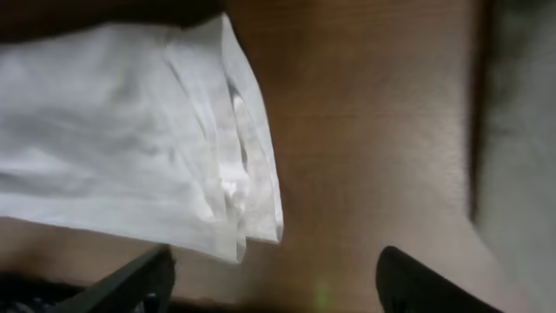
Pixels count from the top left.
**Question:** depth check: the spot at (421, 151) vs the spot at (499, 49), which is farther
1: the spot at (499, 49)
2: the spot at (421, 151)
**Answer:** 2

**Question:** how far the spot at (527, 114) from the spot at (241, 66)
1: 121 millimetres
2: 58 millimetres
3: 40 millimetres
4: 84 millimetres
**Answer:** 1

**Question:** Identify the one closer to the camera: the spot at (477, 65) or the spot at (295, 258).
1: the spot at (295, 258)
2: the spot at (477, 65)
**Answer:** 2

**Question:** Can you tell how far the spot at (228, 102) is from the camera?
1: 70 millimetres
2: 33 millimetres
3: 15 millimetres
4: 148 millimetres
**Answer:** 4

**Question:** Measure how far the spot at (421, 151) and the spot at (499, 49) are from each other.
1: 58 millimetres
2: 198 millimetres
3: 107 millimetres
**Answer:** 1

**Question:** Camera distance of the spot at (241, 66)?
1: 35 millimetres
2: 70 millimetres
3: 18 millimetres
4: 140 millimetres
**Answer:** 4

